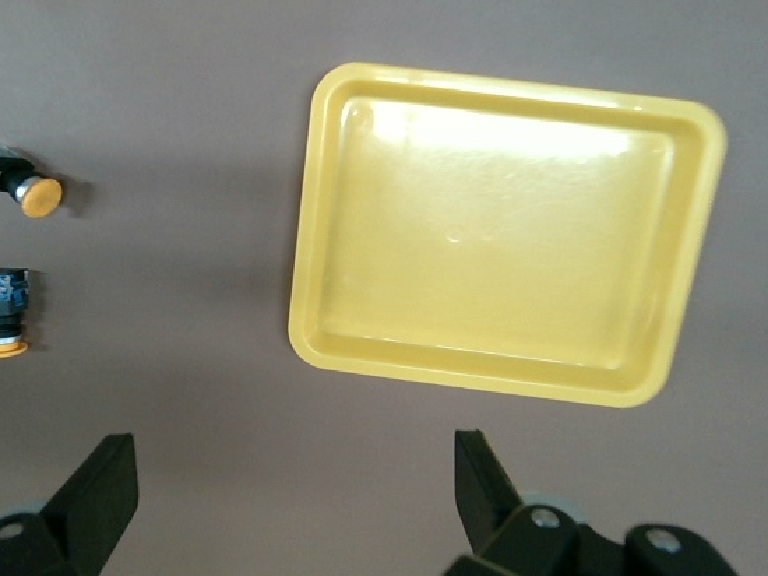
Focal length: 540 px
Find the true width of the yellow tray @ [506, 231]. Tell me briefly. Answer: The span of the yellow tray @ [506, 231] from edge to edge is 34 cm.
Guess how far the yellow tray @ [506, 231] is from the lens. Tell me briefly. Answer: The yellow tray @ [506, 231] has a depth from the camera of 48 cm.
